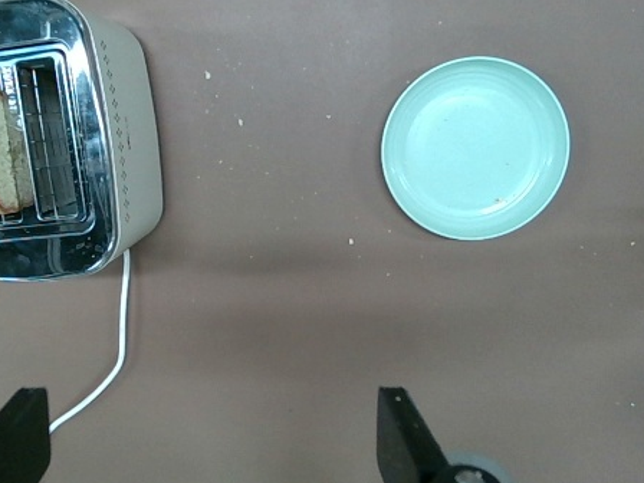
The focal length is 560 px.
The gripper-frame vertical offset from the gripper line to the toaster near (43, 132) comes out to 0.083 m up.
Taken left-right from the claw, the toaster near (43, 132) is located 0.173 m to the left.
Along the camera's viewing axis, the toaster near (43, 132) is 0.490 m out.
